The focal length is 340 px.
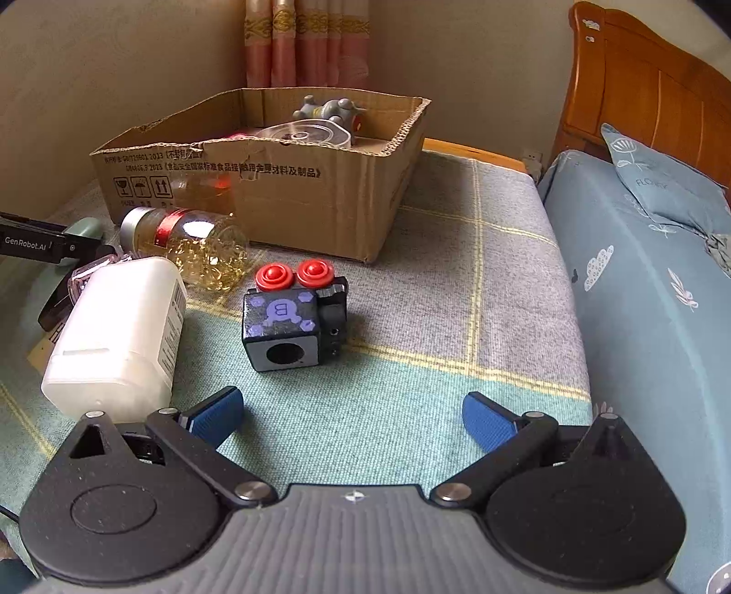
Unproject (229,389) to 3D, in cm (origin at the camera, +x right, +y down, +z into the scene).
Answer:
(-5.1, 3.0, 12.6)

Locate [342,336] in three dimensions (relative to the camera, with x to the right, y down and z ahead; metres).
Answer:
(-0.007, 0.011, 0.162)

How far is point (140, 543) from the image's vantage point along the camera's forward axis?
0.036 meters

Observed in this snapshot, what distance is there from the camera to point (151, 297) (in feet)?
0.470

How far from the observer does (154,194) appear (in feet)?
0.708

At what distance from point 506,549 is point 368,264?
0.646ft

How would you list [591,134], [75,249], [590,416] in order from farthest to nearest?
[591,134]
[75,249]
[590,416]

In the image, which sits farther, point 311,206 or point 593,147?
point 593,147

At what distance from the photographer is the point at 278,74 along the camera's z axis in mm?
571

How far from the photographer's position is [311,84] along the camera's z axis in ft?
2.134

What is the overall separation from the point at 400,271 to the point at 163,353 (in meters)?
0.150

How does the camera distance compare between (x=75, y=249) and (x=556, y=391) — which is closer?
(x=556, y=391)

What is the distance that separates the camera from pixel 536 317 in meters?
0.197

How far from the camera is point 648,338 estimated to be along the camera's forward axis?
1.388 feet

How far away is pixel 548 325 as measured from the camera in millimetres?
193

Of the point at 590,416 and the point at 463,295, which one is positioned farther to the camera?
the point at 463,295

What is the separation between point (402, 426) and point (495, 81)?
1322 mm

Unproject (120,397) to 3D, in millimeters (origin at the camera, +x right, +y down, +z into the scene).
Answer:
(-98, 35, 113)

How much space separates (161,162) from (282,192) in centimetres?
9.9

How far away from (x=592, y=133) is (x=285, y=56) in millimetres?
1004

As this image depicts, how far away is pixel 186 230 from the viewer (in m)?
0.177

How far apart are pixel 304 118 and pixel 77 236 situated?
0.275 meters

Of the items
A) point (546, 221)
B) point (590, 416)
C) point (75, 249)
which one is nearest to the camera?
point (590, 416)
